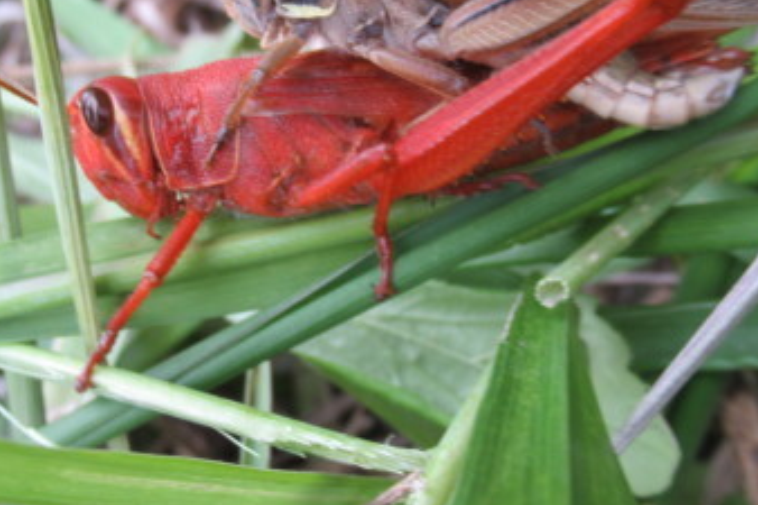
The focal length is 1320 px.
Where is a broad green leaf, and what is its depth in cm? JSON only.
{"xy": [458, 351], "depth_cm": 10.5}
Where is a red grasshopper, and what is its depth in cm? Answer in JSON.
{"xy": [344, 129], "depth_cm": 11.0}
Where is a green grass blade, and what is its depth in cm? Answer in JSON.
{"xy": [88, 481], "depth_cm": 8.6}
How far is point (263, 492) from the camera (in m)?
0.091
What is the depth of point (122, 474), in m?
0.087
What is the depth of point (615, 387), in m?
0.099
